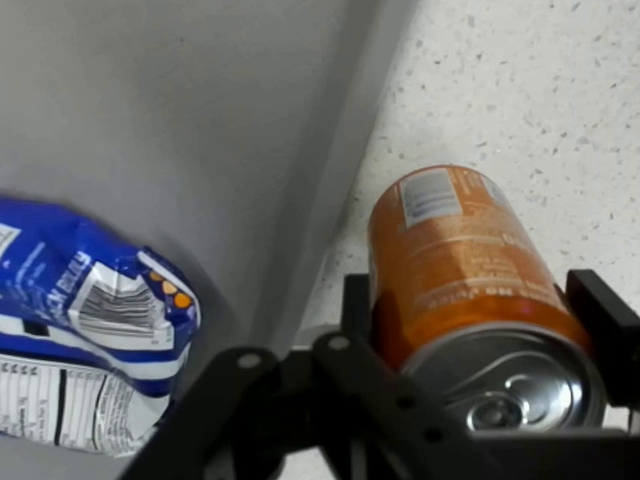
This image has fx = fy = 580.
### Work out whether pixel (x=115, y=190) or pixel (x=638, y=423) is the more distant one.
pixel (x=115, y=190)

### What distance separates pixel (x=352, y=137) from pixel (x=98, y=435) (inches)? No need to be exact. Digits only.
6

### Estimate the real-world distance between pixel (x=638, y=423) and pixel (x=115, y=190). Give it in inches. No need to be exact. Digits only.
8

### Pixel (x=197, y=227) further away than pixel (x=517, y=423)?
yes

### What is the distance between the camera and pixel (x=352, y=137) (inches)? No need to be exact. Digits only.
8

